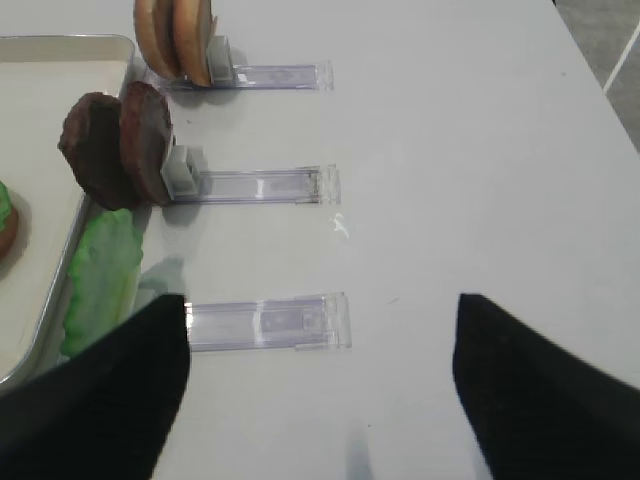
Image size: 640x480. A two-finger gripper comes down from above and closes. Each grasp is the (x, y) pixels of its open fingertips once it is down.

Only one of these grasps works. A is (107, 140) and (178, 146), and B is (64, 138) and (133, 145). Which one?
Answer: A

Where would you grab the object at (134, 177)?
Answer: [[104, 135], [186, 133]]

